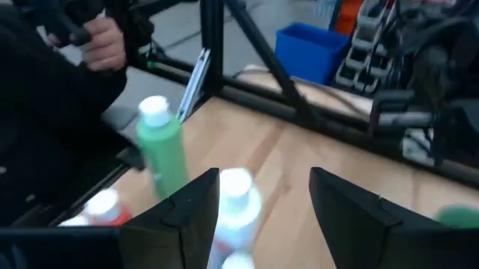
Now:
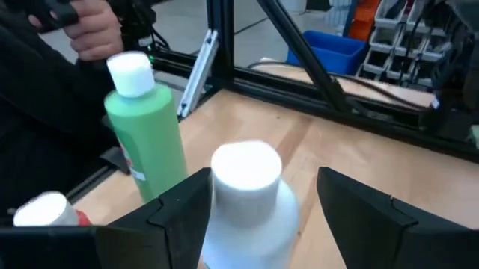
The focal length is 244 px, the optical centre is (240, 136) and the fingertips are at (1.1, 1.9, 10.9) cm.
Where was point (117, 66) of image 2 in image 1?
[146, 108]
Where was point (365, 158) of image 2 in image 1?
[323, 159]
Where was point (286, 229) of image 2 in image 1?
[254, 212]
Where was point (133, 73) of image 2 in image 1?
[158, 115]
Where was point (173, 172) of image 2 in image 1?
[180, 175]
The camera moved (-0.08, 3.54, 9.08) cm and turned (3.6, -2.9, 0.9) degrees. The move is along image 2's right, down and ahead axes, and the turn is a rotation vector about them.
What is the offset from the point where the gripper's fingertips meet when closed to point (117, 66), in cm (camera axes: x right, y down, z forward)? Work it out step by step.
In image 1: (146, 108)
Lens distortion: small
Without the rotation = (146, 108) rotated by (-3.6, 2.9, -0.9) degrees = (160, 125)
Shift in y = 125 - 66 = 59 px
Pixels from centre = 125 - 136 = -11 px
Depth = (focal length × move down - pixels from centre × move ahead) / shift = (244 × 3.54 - (-11) × 9.08) / 59 = (863.76 - (-99.88)) / 59 = 963.64 / 59 = 16.3 cm
Right of the camera = (x - centre x) × depth / focal length = (117 - 240) × 16.3 / 244 = -8.2 cm
Down from the camera = (y - centre y) × depth / focal length = (66 - 136) × 16.3 / 244 = -4.7 cm
From the fingertips = (right, down, depth) - fingertips = (-8.2, -4.7, 16.3) - (1.1, 1.9, 10.9) = (-9.3, -6.6, 5.4) cm
Between the fingers? no
